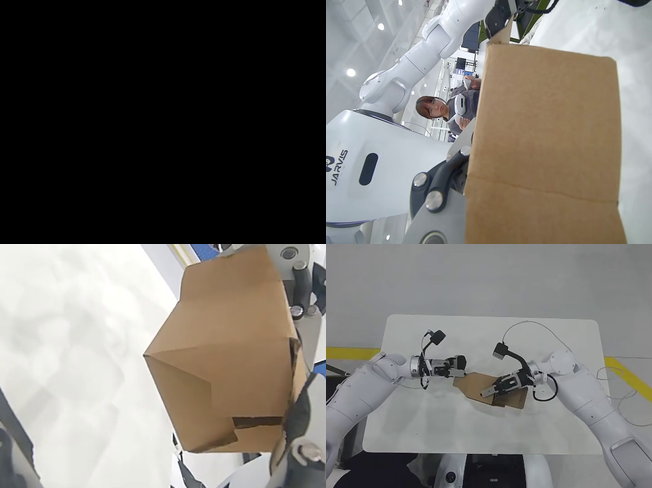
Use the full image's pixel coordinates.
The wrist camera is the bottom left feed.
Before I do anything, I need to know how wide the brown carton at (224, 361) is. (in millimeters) 77 millimeters, roughly.
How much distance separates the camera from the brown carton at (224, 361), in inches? 5.7 inches.
